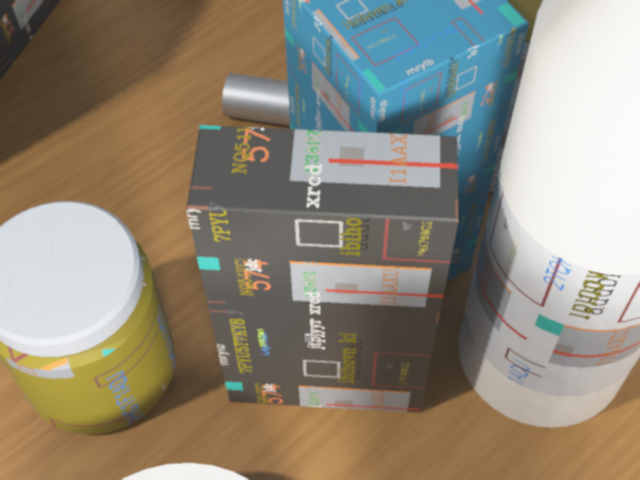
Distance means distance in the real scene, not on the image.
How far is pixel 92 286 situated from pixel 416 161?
15.6cm

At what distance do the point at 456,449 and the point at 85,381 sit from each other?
18.6 centimetres

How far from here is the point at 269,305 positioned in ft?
1.365

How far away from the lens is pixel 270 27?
64.9 cm

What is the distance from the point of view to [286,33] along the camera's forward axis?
1.397 ft

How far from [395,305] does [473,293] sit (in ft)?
0.242

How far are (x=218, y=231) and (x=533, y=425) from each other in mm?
221

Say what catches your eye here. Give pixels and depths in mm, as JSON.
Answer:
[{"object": "box", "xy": [324, 261], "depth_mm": 382}]

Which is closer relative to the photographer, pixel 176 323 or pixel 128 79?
pixel 176 323

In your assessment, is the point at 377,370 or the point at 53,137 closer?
the point at 377,370

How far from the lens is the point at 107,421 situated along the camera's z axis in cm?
48.5

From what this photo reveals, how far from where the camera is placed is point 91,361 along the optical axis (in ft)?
1.415

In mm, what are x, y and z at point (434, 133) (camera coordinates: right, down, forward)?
(48, -45, 413)

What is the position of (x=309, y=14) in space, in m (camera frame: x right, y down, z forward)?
(-0.004, -0.090, 0.392)

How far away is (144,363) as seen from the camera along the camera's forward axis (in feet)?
1.528

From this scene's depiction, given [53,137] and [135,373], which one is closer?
[135,373]

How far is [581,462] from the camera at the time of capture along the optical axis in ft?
1.611

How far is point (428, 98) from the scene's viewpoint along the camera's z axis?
15.32 inches
